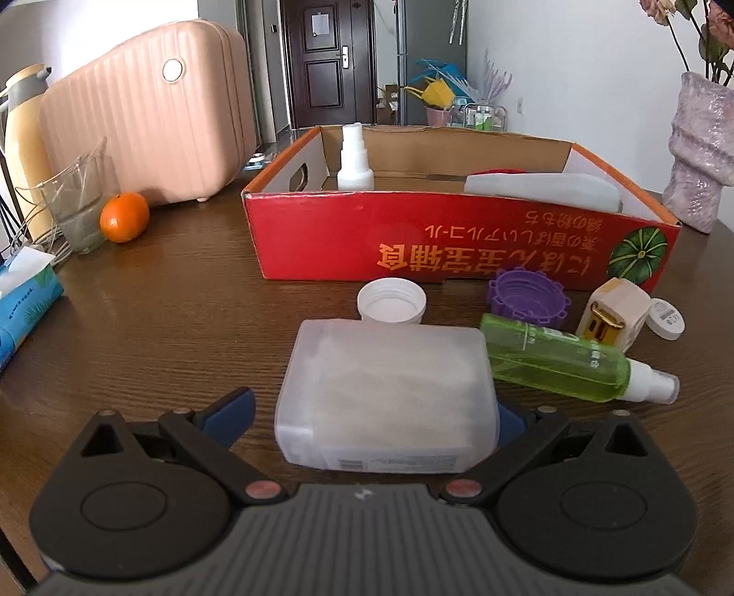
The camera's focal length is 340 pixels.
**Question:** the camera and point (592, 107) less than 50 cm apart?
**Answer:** nope

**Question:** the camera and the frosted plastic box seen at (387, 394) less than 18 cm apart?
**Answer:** yep

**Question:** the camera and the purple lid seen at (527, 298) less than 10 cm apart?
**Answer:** nope

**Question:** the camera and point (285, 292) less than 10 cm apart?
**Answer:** nope

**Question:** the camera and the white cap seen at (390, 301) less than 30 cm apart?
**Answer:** yep

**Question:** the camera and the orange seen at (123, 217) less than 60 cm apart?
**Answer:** yep

